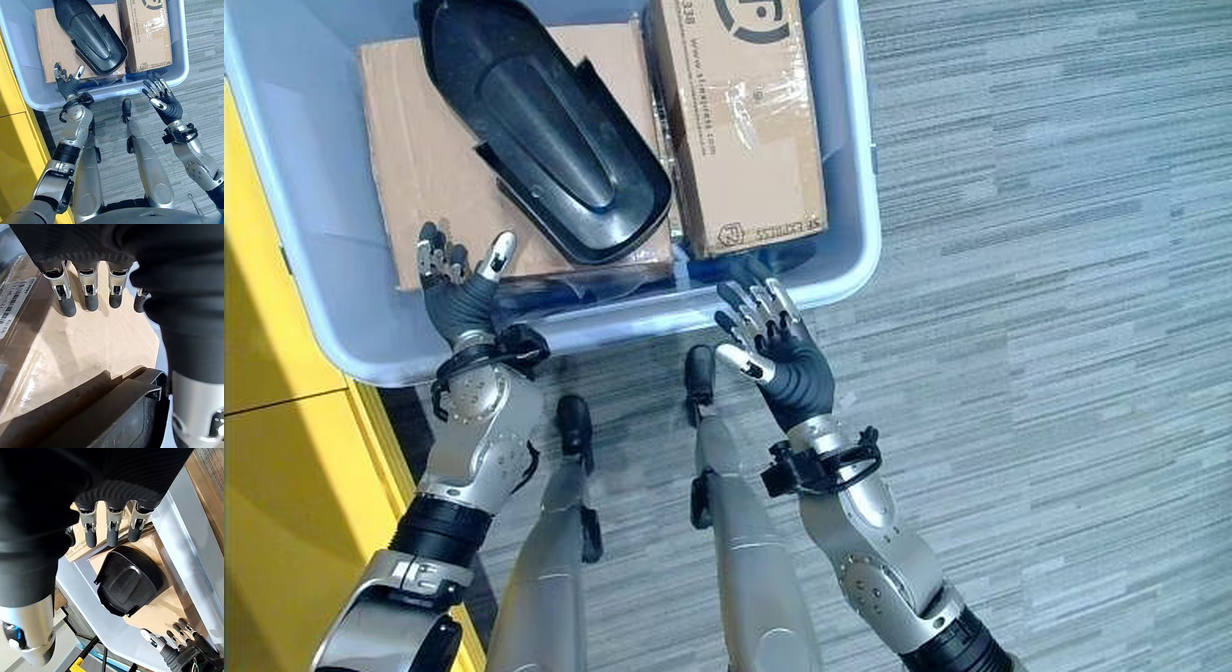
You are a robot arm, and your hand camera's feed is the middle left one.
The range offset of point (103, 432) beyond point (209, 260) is 72 mm.
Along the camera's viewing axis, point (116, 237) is 65 mm out.
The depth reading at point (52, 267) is 95 mm.
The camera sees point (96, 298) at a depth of 166 mm.
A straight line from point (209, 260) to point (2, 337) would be 145 mm long.
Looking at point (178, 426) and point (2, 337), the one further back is point (2, 337).
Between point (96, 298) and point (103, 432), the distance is 117 mm.
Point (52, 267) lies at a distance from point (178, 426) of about 103 mm.
